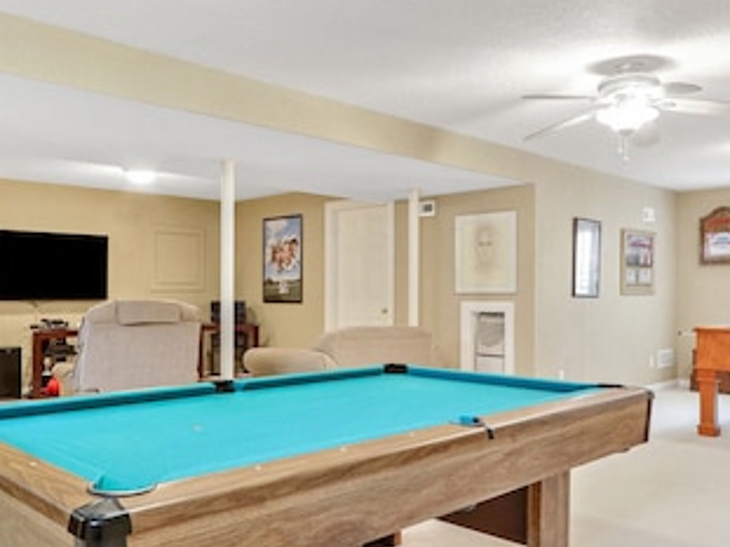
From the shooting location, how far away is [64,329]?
21.0ft

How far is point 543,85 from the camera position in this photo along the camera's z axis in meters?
4.05

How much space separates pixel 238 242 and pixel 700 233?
17.1 ft

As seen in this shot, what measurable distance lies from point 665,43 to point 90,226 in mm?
5746

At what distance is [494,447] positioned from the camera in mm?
1814

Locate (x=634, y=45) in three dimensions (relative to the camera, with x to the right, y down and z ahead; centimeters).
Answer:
(123, -106, 343)

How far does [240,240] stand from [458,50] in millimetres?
5453

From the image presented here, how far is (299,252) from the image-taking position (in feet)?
25.6

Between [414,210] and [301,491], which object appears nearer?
[301,491]

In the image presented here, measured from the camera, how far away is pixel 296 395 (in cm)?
254

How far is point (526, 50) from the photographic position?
345cm

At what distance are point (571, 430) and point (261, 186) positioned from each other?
5.28 metres

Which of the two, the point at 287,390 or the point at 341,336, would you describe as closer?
the point at 287,390

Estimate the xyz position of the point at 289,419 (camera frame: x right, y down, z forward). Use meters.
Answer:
(-0.23, 0.44, 2.06)

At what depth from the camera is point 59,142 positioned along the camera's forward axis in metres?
4.54

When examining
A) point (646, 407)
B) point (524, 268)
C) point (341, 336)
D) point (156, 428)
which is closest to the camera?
point (156, 428)

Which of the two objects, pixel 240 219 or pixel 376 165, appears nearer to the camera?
pixel 376 165

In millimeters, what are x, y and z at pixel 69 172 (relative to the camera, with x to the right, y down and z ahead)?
(-2726, -926, 6114)

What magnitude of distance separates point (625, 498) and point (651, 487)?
313 mm

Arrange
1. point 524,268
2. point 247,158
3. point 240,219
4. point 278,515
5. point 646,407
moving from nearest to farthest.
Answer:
point 278,515 < point 646,407 < point 247,158 < point 524,268 < point 240,219

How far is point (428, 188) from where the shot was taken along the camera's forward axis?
21.0ft

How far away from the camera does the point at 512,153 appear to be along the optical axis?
5.88 meters

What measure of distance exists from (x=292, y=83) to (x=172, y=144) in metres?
0.99
